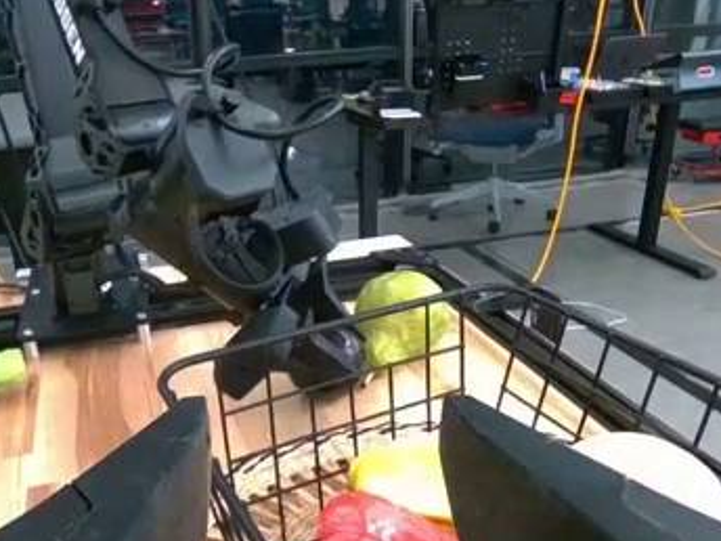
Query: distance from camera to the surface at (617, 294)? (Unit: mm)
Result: roughly 2780 mm
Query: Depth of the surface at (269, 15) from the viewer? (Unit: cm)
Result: roughly 349.5 cm
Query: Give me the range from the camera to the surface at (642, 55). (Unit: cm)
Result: roughly 275.7 cm
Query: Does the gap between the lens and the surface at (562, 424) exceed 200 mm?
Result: yes
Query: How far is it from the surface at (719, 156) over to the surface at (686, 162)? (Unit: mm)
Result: roughly 248 mm
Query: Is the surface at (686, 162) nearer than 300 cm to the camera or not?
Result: no
